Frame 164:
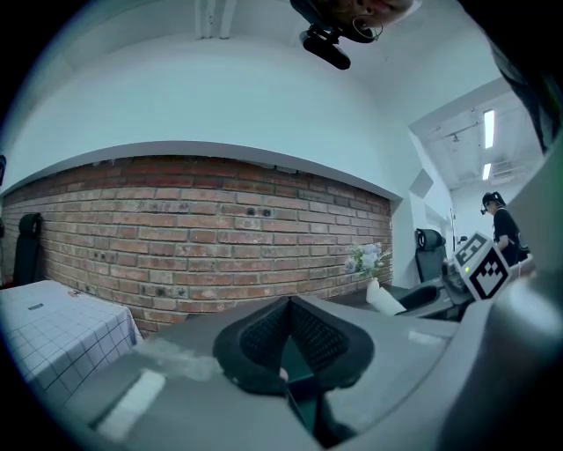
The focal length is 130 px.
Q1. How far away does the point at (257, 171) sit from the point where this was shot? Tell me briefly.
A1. Around 23.0 inches.

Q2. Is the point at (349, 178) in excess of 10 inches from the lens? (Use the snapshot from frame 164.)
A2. yes

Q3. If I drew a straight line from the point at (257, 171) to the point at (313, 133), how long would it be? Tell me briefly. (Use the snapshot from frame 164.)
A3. Estimated: 13.1 inches.

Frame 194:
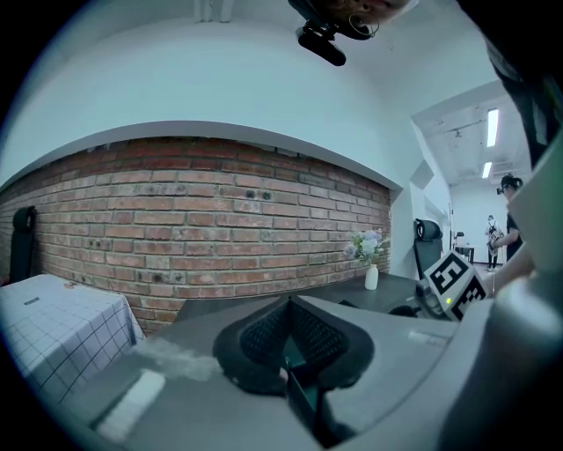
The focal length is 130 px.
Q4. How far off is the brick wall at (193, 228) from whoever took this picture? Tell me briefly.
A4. The brick wall at (193, 228) sits about 17.8 inches away.

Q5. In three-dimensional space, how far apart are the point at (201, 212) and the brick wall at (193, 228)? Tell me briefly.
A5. Just about 2.8 inches.

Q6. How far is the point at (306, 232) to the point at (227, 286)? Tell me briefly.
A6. It comes to 16.7 inches.

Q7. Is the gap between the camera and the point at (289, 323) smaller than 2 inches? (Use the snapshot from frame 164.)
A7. no

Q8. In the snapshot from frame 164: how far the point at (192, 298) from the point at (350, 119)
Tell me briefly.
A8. About 52.0 inches.

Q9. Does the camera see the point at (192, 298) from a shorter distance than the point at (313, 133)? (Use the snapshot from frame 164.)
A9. yes

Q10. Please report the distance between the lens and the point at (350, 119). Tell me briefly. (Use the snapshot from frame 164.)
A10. Roughly 26.9 inches.

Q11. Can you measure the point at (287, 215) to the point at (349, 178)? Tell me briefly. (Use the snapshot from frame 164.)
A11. approx 15.8 inches

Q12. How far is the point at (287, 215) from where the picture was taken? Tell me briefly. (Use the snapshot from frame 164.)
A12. Maybe 24.3 inches.

